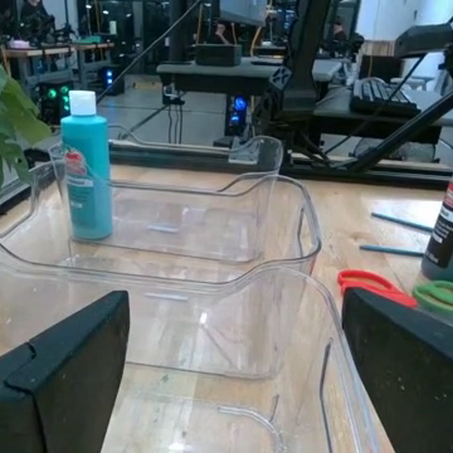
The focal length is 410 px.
Input: Is the gripper to the left of the light blue bottle @ (84, 127) in the image?
Output: no
Input: tcp to the light blue bottle @ (84, 127) along the approach axis, how far
Measure in centimeters.
Output: 33.5 cm
